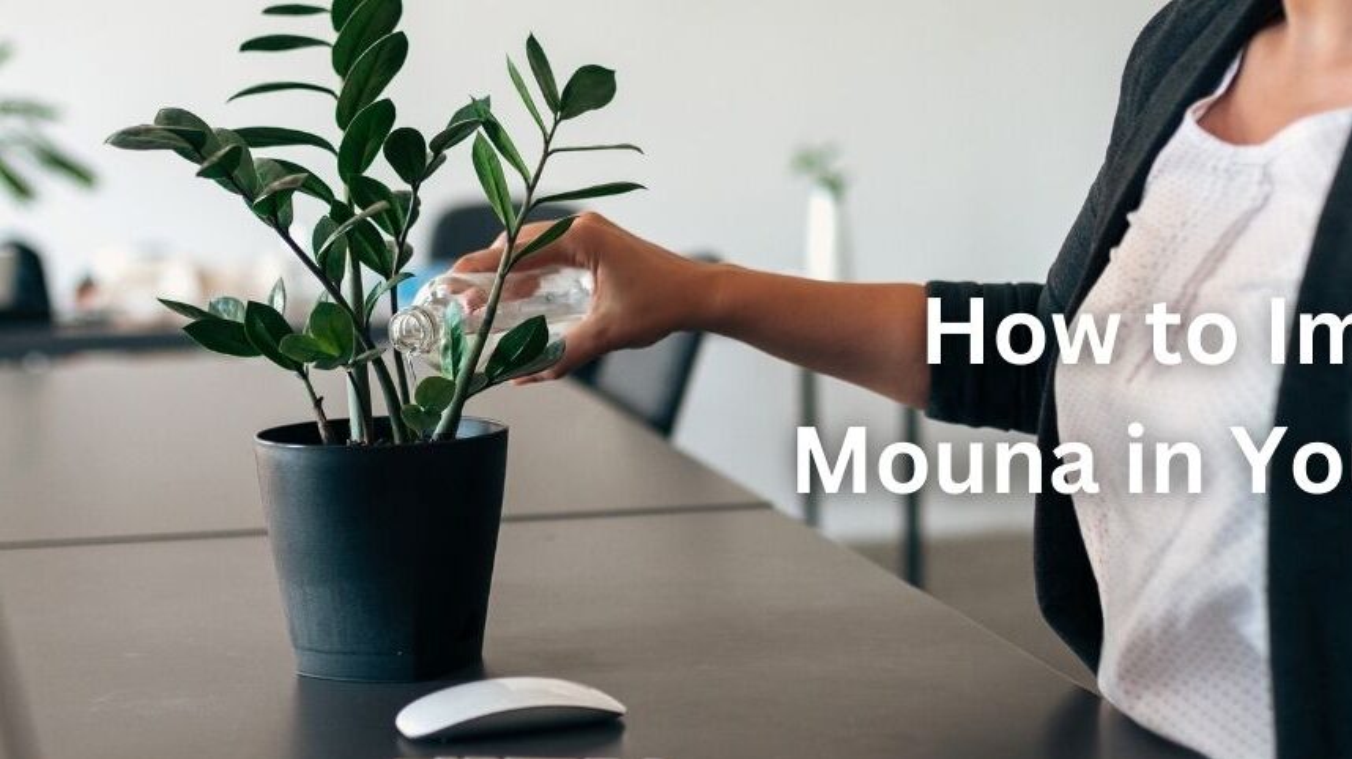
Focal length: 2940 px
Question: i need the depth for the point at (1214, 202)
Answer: Roughly 156 centimetres.

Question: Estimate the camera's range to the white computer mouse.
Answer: Roughly 139 centimetres.

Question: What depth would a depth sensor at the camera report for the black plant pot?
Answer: Roughly 146 centimetres.

